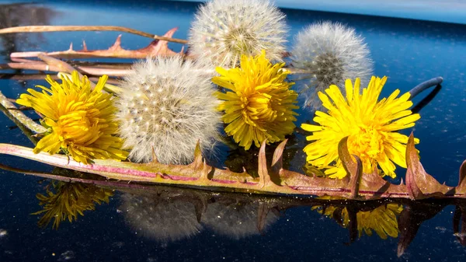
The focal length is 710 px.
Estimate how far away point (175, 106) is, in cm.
24.6
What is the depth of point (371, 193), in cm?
22.4
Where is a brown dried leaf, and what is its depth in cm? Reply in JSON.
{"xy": [109, 52], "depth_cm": 34.8}
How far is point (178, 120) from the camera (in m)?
0.24
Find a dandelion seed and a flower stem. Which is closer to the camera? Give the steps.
Dandelion seed: pixel (168, 110), depth ≈ 24.6 cm
Flower stem: pixel (425, 86), depth ≈ 31.4 cm
Depths: 24.6 < 31.4
Closer: dandelion seed
